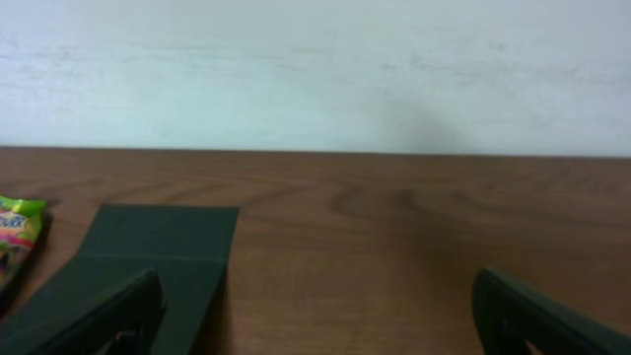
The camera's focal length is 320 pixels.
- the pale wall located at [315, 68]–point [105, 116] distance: 34.0cm.
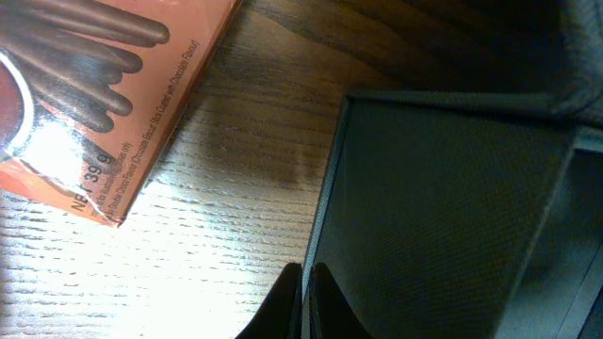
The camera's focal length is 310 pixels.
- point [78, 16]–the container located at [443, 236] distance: 9.3cm.
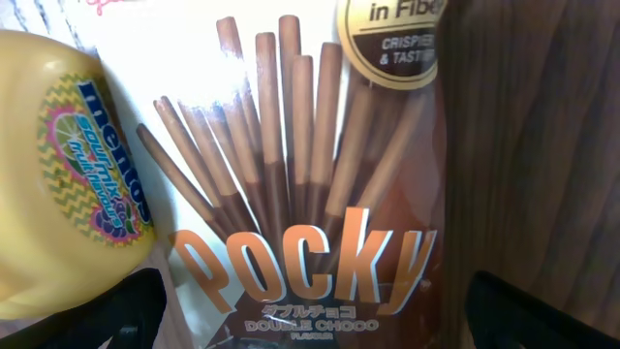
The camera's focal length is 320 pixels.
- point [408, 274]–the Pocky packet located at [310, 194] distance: 3.1cm.
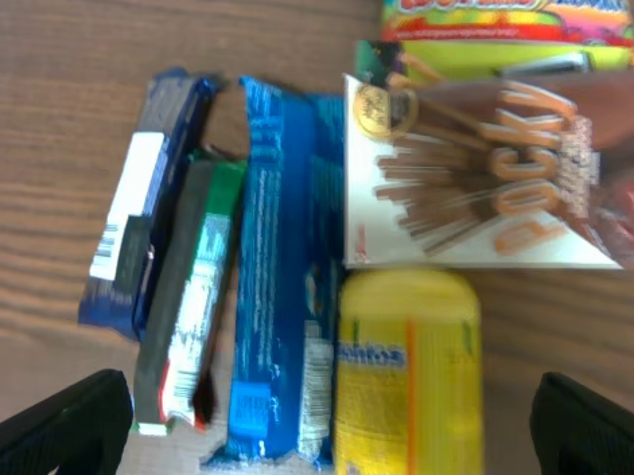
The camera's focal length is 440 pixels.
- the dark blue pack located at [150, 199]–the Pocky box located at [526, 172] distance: 16.1cm.
